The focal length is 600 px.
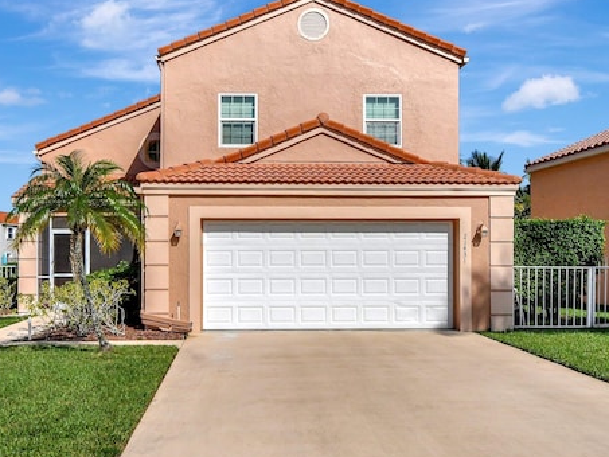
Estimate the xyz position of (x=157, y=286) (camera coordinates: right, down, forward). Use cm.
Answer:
(-317, 126, 1289)

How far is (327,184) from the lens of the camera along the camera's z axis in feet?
43.5

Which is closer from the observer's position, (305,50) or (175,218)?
(175,218)

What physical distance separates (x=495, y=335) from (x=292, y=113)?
307 inches

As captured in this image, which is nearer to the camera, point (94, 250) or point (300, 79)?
point (300, 79)

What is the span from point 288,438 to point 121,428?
1784 millimetres

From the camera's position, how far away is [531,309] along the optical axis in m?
16.0

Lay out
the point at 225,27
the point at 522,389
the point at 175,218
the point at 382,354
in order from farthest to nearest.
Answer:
the point at 225,27 > the point at 175,218 > the point at 382,354 > the point at 522,389

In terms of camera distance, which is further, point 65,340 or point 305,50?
point 305,50

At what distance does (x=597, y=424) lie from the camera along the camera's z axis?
695 cm

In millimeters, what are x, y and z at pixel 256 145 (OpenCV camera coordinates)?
(-1216, -2066, 15017)

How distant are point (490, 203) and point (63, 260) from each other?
11.9m

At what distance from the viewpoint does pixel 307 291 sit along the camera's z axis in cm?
1344

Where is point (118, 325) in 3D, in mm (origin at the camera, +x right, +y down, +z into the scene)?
(-4102, 2152, 13132)

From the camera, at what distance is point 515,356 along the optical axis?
10845 mm

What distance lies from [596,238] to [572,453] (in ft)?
40.4

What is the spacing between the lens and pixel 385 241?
13.7 metres

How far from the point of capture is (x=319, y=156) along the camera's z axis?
1509 cm

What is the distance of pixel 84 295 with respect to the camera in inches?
456

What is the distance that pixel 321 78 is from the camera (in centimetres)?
1666

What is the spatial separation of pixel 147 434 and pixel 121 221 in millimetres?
5886

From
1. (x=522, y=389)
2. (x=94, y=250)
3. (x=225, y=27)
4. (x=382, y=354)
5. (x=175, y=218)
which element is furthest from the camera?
(x=94, y=250)

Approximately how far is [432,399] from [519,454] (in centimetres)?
200
